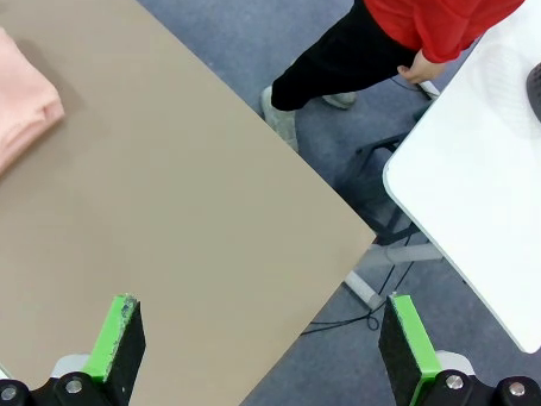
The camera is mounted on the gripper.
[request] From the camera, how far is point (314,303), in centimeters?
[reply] Somewhere near 71.6 cm.
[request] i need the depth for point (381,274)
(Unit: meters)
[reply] It's about 1.762 m away.
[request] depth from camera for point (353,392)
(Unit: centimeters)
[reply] Somewhere near 165.0 cm.
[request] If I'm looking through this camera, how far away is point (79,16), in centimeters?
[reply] Estimated at 67.7 cm.
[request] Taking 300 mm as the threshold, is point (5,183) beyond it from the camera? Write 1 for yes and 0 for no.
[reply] 1
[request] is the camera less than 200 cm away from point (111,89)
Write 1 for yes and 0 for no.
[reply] 1
